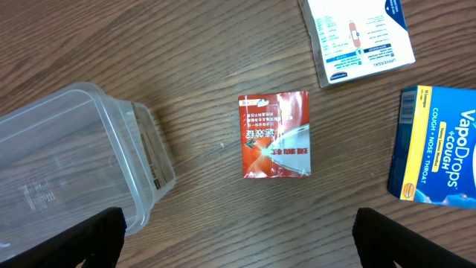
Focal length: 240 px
- Would pulling the container at (86,164) to the left bring it closer to the centre of the photo?
= no
- Measuring sideways from the container at (86,164), which edge of the frame, right or left, could a ruler reach in the shortest distance?
= left
